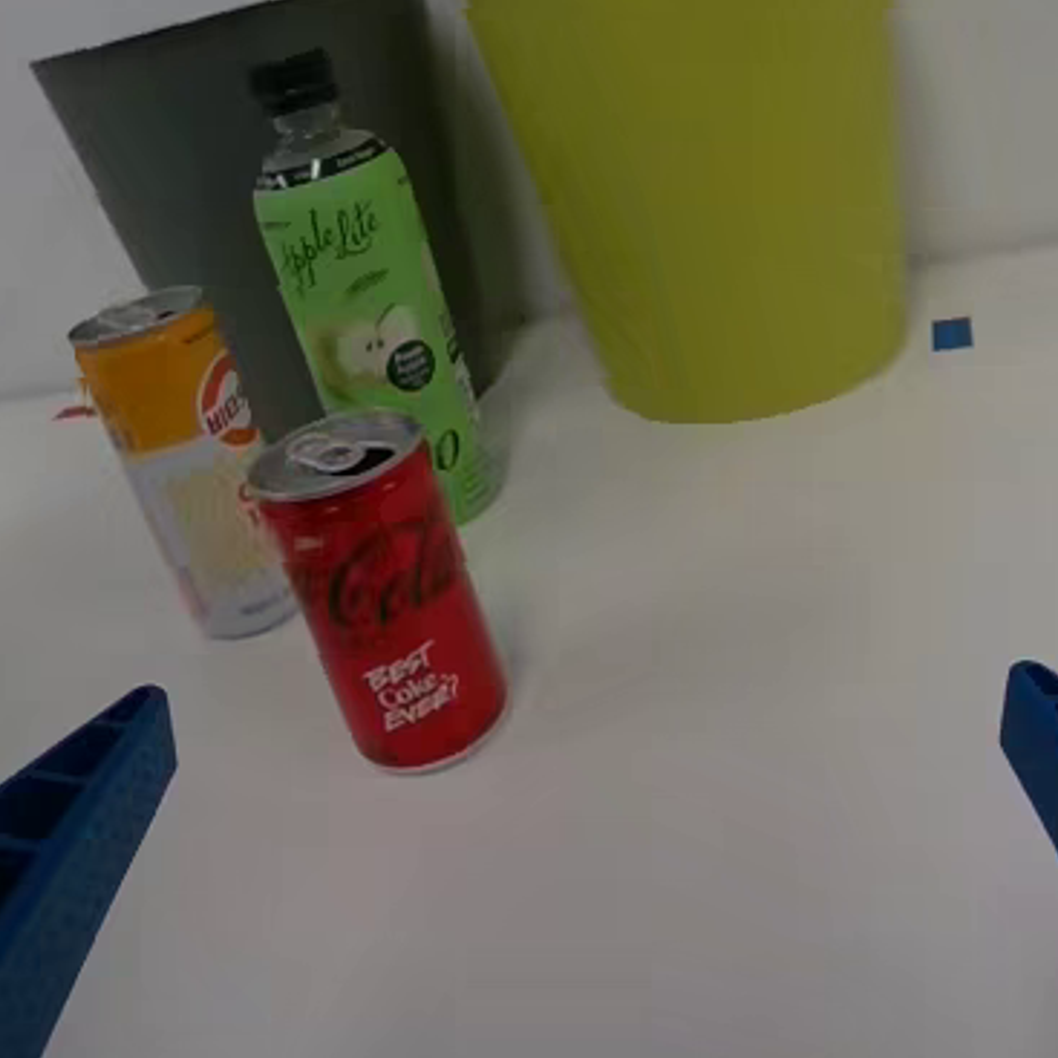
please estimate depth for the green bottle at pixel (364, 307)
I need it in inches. It's about 17.7 inches away.
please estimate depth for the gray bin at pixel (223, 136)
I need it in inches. It's about 19.5 inches away.
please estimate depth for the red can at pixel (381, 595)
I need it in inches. It's about 12.8 inches away.
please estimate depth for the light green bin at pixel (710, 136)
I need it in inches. It's about 18.2 inches away.
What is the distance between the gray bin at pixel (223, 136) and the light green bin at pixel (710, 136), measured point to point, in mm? Looks like 213 millimeters.
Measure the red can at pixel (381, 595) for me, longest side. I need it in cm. Probably 11.4 centimeters.
